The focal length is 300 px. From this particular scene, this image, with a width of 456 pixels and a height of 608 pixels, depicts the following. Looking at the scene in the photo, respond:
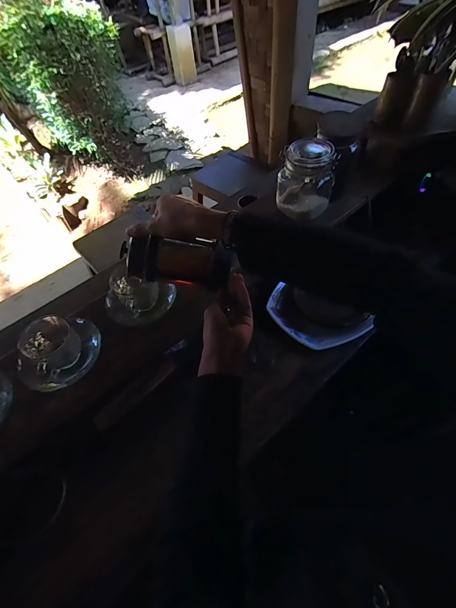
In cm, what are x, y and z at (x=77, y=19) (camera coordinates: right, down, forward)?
(-98.3, -185.7, 198.9)

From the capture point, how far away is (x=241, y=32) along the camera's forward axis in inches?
48.94

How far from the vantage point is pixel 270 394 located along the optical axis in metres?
0.631

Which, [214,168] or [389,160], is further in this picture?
[214,168]

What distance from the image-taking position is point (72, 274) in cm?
218.4

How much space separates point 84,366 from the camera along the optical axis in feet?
1.780

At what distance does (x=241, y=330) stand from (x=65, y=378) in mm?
324

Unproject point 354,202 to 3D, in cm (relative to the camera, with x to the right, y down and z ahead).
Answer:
(31.5, -25.3, 75.9)

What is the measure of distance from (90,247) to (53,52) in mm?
1929

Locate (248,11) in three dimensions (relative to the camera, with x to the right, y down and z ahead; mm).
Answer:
(81, -1134, 1179)

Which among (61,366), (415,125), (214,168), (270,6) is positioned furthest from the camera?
(214,168)

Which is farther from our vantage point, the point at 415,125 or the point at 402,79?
the point at 415,125

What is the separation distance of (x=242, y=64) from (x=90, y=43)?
5.112ft

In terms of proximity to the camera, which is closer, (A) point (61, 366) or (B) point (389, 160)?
(A) point (61, 366)

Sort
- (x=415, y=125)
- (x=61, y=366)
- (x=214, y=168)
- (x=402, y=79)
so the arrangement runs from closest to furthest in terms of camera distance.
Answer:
1. (x=61, y=366)
2. (x=402, y=79)
3. (x=415, y=125)
4. (x=214, y=168)

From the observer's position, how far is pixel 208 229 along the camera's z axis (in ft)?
1.302

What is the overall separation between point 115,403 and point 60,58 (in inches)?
102.90

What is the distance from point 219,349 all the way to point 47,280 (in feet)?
7.056

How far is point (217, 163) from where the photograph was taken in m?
1.510

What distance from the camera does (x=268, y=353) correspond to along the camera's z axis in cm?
67.1

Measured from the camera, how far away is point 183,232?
0.413 metres

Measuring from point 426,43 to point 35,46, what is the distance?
7.768ft

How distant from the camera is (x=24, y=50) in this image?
79.82 inches
